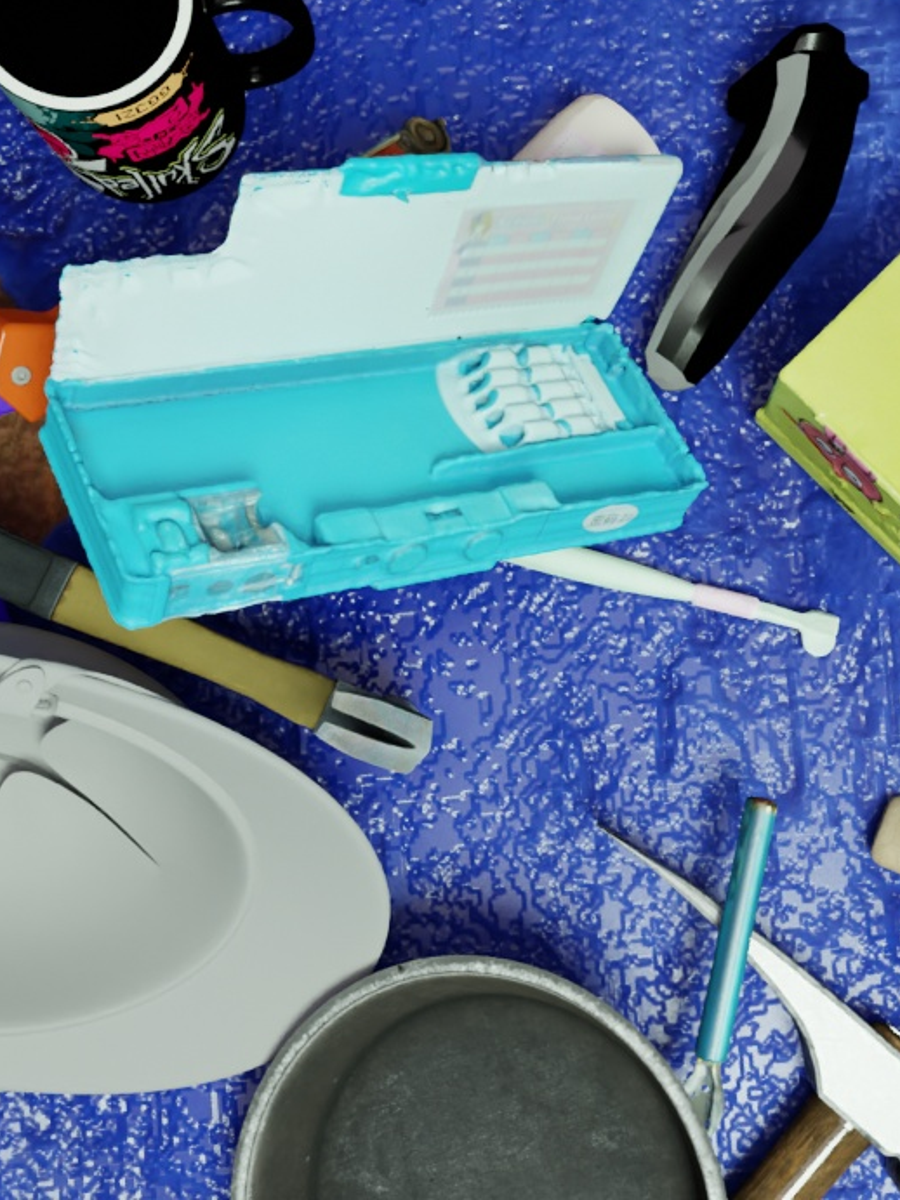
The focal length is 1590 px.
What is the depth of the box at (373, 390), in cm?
54.7
